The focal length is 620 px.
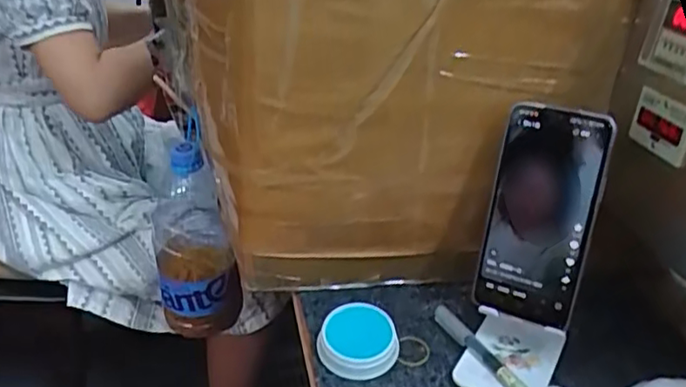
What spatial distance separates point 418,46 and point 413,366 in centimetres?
24.4

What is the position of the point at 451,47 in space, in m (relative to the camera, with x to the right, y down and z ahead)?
(0.081, -0.110, 0.464)

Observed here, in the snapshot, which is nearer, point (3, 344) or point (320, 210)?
point (320, 210)

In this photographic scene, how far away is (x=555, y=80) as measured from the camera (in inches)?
19.16

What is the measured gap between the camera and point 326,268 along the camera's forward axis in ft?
1.788

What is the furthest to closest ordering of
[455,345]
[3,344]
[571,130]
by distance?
[3,344]
[455,345]
[571,130]

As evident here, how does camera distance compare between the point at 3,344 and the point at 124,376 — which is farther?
the point at 124,376

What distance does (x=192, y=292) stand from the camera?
2.368 feet

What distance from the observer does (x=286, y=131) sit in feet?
1.650

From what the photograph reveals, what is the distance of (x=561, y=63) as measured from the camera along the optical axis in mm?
482

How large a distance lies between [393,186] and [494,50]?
0.134 metres

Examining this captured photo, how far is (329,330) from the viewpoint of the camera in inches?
19.22

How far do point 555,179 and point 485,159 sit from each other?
0.072 metres

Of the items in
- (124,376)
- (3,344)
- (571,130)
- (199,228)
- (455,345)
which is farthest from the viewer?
(124,376)

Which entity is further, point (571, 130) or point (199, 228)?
point (199, 228)

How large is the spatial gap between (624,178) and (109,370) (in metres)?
1.011

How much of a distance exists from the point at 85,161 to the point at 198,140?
46.1cm

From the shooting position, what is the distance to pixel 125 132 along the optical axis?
1071 millimetres

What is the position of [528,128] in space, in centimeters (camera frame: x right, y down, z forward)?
(13.8, -4.8, 45.8)

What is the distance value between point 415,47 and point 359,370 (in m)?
0.245

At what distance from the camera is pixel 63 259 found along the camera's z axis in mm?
949

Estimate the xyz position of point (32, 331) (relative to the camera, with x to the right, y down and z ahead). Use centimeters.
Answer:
(-53.0, 23.6, 105.5)

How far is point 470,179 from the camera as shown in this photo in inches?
20.16
